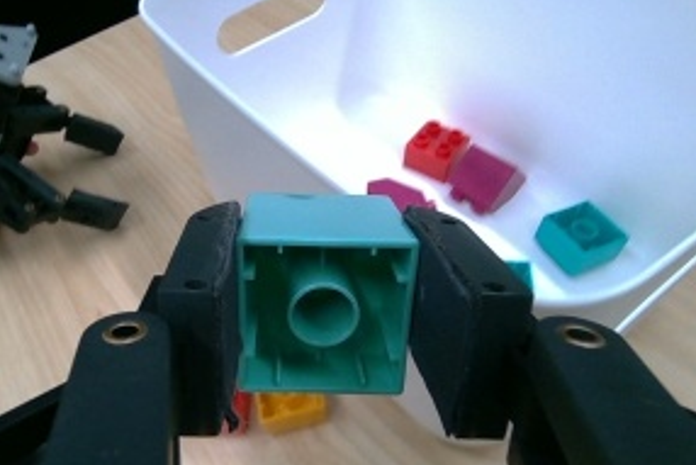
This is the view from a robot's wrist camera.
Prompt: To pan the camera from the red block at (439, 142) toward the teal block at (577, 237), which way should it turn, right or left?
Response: right

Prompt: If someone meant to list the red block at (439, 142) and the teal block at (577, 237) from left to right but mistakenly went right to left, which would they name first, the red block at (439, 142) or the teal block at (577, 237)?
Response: the teal block

